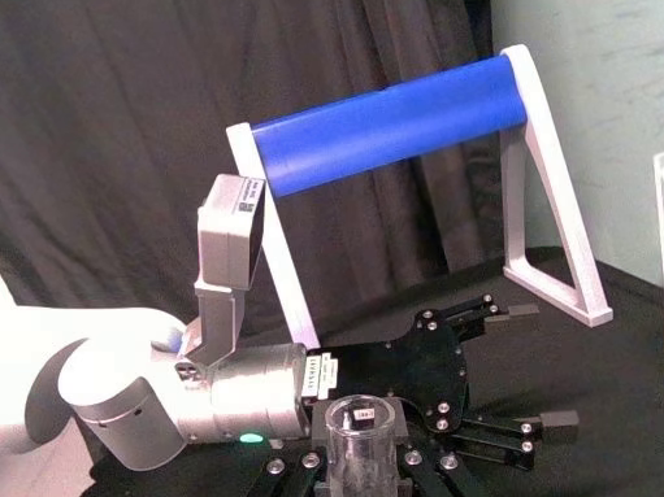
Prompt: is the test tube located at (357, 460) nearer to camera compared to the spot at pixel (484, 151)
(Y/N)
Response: Y

